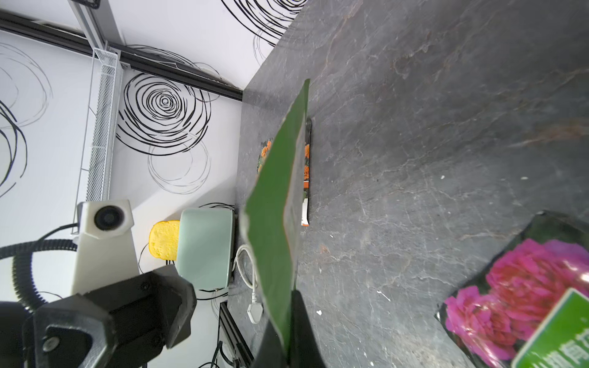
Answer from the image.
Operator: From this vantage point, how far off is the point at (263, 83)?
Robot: 576 mm
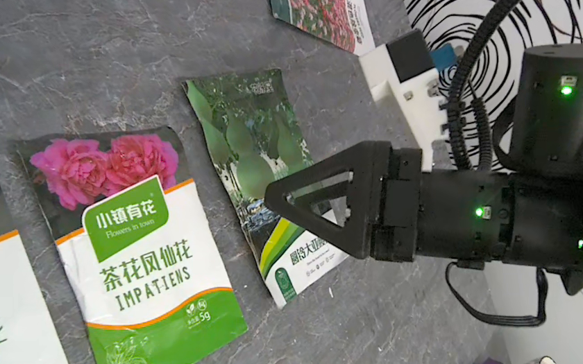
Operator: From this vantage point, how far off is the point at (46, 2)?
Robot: 297 mm
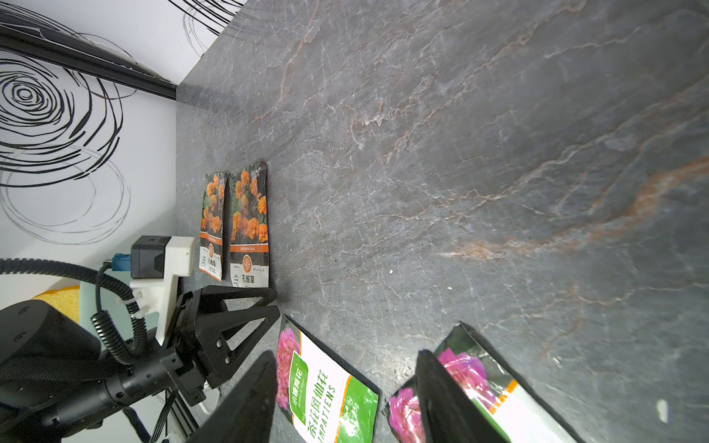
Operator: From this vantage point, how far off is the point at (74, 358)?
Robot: 201 mm
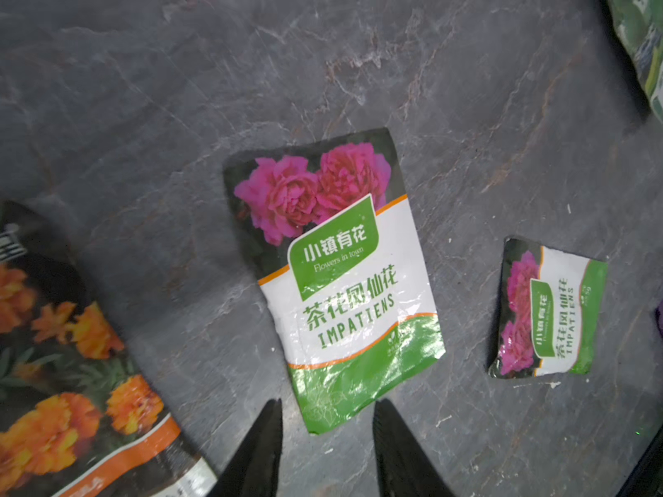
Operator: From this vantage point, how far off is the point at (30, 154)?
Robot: 107 mm
